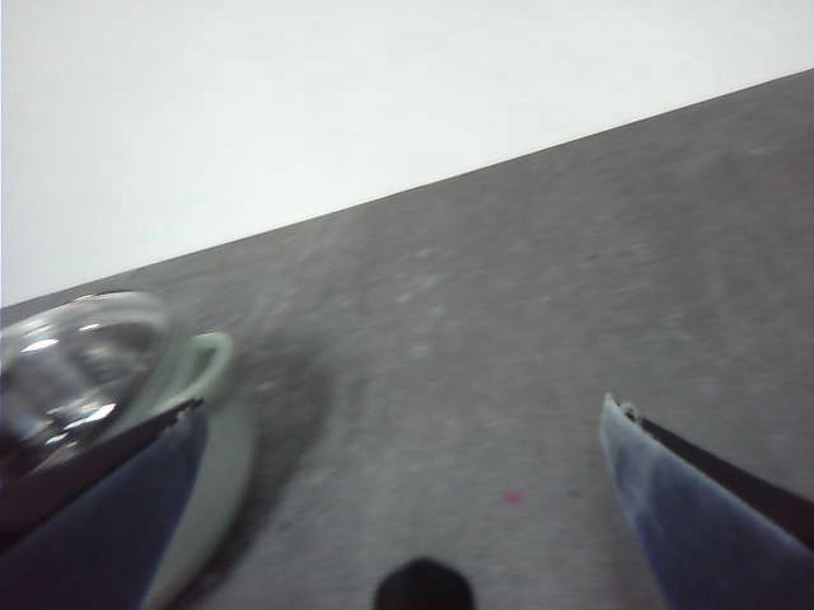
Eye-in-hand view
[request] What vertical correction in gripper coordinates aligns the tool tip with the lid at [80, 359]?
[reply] 5.4 in down
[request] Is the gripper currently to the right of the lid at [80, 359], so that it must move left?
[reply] yes
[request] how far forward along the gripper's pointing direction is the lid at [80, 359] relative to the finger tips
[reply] 11.7 in
